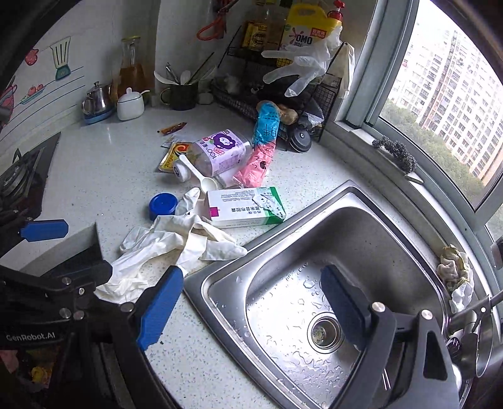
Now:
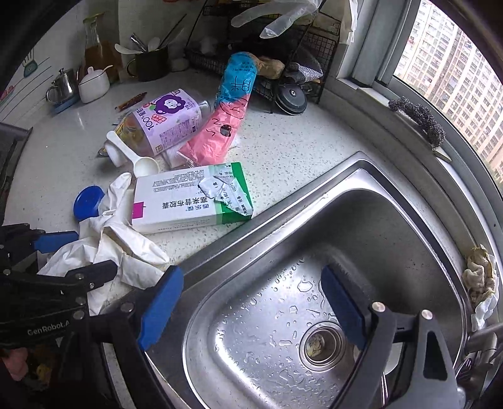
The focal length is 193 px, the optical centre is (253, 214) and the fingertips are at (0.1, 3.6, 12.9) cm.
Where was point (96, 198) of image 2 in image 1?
[173, 202]
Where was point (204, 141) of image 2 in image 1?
[250, 171]
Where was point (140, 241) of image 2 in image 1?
[217, 232]
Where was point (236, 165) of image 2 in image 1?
[272, 188]
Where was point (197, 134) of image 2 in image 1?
[244, 165]
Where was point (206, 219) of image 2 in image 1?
[258, 220]
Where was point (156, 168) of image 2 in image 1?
[214, 185]
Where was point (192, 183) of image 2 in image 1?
[248, 197]
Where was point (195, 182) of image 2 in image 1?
[250, 197]
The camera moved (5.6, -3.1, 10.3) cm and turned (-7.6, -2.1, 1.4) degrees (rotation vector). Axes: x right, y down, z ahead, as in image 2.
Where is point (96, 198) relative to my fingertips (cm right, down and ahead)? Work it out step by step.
In image 1: (173, 202)
Lens distortion: too large to triangulate
Estimated depth ≈ 14.6 cm
Right of the camera ≈ -15.7 cm
Down from the camera ≈ -1.6 cm
Offset = (right, down, depth) − fingertips = (-15.7, -1.6, 14.6) − (0.1, 3.6, 12.9) = (-15.8, -5.2, 1.7) cm
Between the fingers? no
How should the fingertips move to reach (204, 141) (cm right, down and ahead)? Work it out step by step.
In image 1: (250, 171)
Lens distortion: too large to triangulate
Estimated depth ≈ 18.7 cm
Right of the camera ≈ -5.1 cm
Down from the camera ≈ -7.7 cm
Offset = (right, down, depth) − fingertips = (-5.1, -7.7, 18.7) − (0.1, 3.6, 12.9) = (-5.2, -11.3, 5.8) cm
Between the fingers? no
